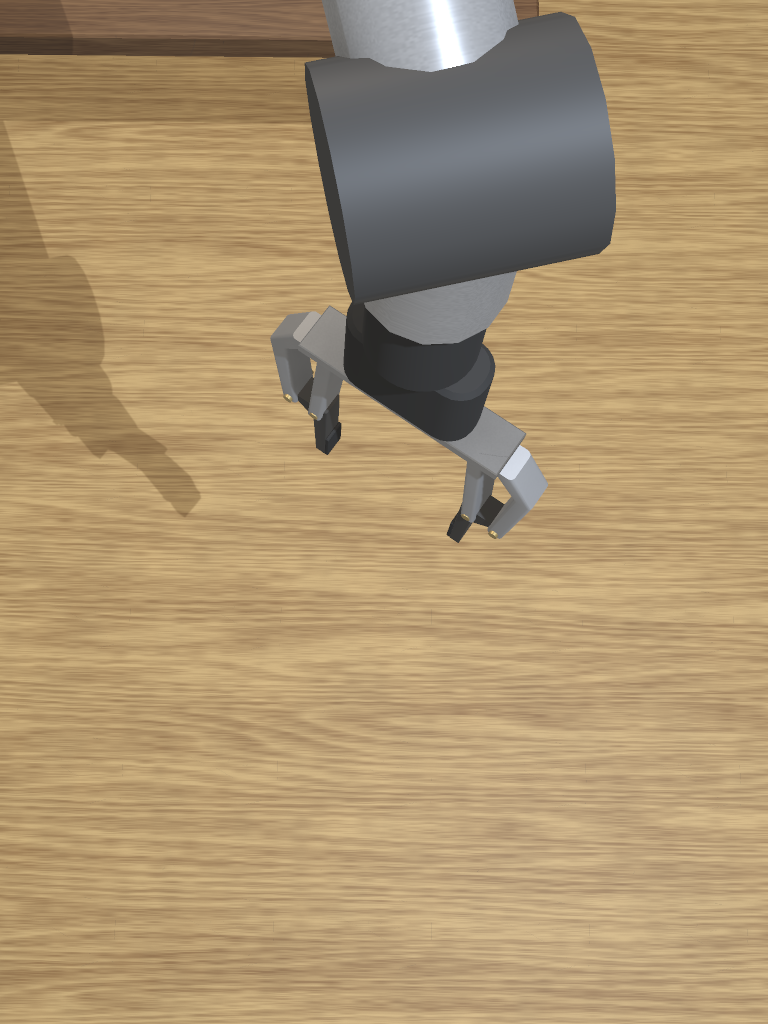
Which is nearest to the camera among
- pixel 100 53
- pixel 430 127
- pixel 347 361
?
pixel 430 127

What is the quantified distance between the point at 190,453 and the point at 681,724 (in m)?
0.662

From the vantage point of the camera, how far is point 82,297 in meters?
1.665

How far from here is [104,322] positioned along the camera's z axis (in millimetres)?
1658

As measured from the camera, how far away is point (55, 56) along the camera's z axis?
1.732 meters

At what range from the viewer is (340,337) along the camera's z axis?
0.561 metres

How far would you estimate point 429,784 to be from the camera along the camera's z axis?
1.544 m

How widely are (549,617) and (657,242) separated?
494 millimetres

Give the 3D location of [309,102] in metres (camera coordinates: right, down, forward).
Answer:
(-0.022, -0.122, 0.402)

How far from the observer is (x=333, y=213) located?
0.402m

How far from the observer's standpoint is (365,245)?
36.8cm

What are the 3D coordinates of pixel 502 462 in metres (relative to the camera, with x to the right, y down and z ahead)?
(0.048, -0.020, 0.548)

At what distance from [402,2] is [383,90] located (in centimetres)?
2.5

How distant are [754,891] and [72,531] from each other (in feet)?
2.925

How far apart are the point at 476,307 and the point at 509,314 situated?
1.249 m

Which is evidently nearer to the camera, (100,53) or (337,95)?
(337,95)

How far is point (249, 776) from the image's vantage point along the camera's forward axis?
1.546m

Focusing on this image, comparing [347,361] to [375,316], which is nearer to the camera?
[375,316]

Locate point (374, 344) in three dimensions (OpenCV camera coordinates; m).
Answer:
(-0.003, -0.060, 0.485)

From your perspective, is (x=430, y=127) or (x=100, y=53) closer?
(x=430, y=127)

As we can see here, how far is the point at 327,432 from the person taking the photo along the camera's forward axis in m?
0.654

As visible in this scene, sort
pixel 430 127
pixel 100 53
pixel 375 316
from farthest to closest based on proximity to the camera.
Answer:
pixel 100 53 > pixel 375 316 > pixel 430 127

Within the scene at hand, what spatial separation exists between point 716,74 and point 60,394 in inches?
36.48
